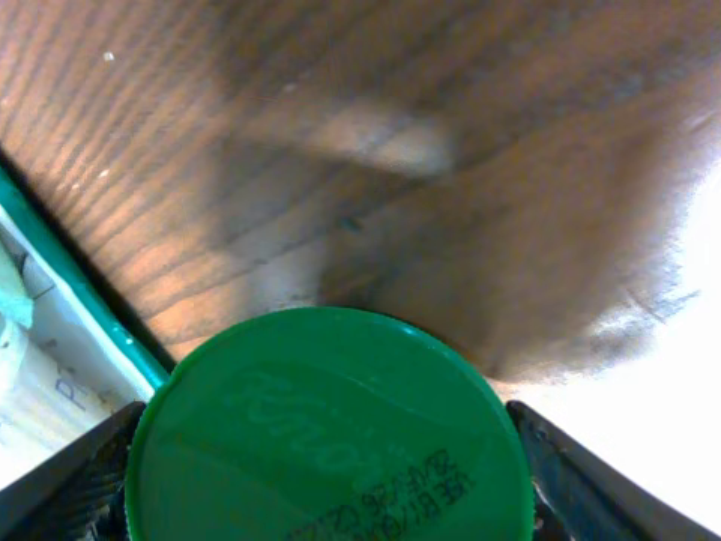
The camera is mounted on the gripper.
At what distance from the camera does the point at 511,48 appear? around 7.1 cm
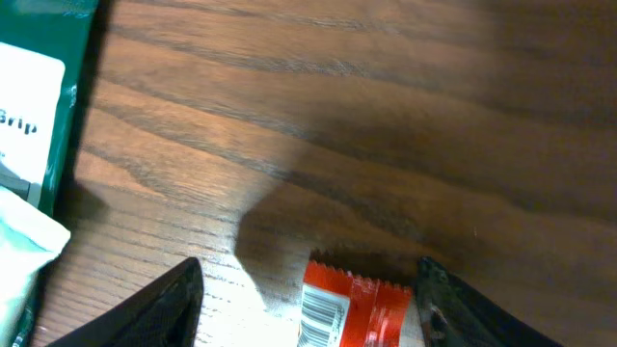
At what distance from the camera does the point at 526,320 appear? around 9.2 cm
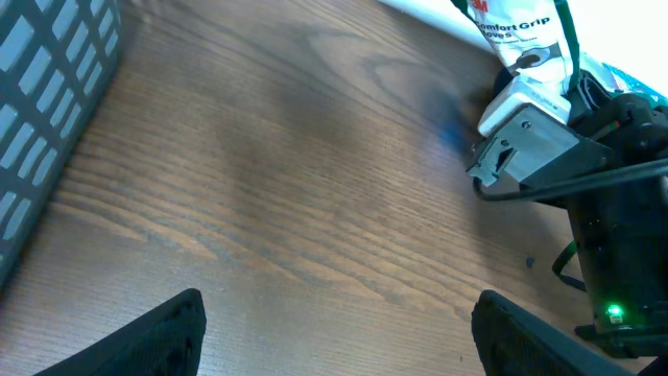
At what distance from the camera does the point at 348,93 appear? around 37.9 cm
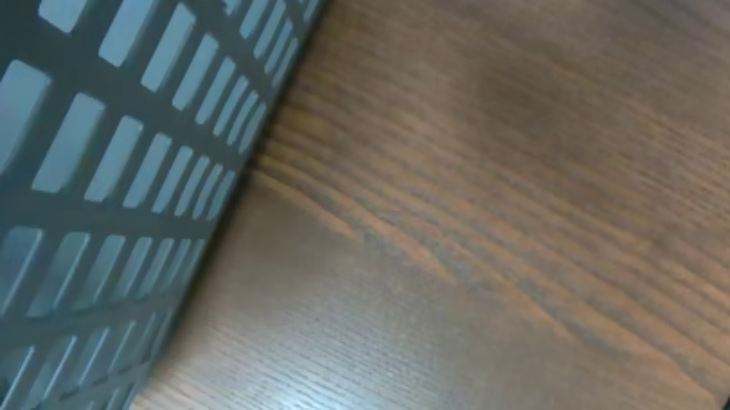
At what distance from the camera does the point at 11,270 appear? around 15.9 cm
